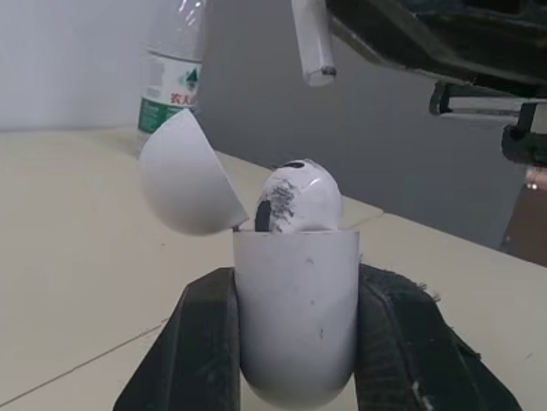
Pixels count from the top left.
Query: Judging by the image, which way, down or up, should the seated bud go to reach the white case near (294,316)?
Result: down
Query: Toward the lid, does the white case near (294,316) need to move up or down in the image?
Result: up
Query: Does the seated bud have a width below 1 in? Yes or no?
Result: yes
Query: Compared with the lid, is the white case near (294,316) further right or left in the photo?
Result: right
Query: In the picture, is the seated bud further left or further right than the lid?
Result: right
